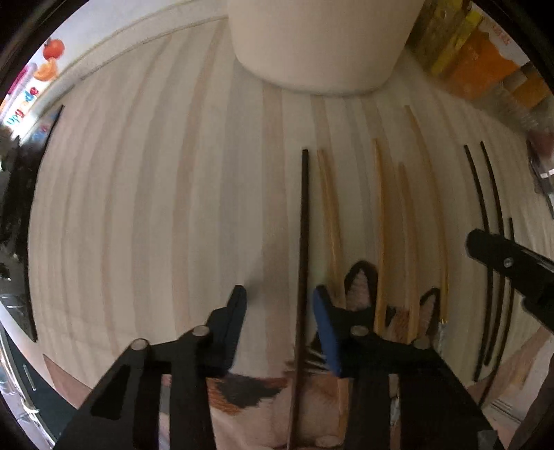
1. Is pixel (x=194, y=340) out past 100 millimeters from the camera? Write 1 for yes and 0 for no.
0
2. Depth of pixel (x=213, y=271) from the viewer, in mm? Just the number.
134
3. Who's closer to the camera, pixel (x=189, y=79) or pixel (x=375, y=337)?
pixel (x=375, y=337)
